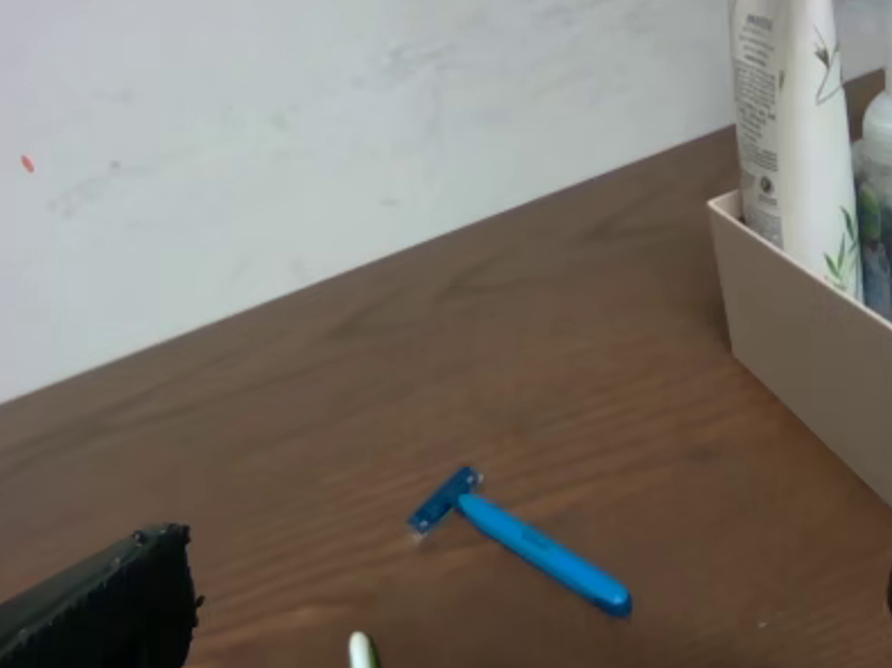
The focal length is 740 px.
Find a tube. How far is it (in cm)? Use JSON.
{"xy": [800, 213], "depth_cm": 30.7}
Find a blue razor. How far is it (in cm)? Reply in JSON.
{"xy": [583, 578], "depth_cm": 28.4}
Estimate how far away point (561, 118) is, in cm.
61.3
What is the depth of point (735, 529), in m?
0.297
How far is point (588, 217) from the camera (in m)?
0.581
